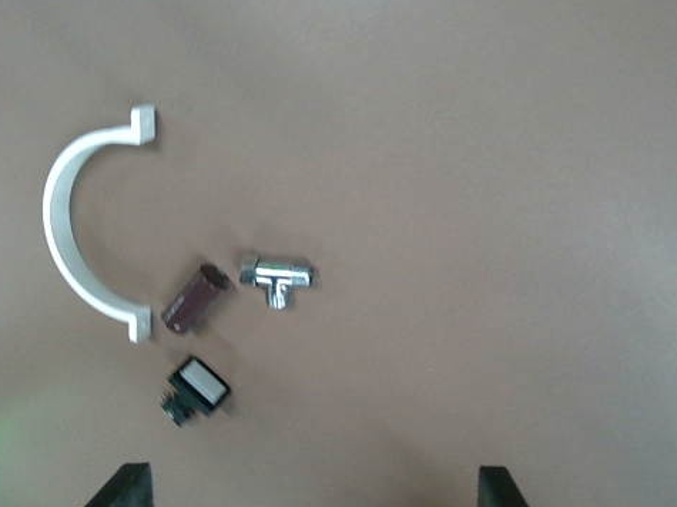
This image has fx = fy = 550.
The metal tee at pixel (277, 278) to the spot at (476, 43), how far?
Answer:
9.0 in
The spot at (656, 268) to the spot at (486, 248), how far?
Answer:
4.9 in
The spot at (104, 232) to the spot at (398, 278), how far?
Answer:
10.3 in
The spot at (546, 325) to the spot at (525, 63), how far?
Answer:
7.8 in
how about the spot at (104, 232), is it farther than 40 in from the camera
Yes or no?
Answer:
No
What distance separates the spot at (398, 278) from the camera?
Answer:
17.6 in
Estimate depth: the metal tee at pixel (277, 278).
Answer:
17.7 in
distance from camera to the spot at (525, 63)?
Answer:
15.4 in
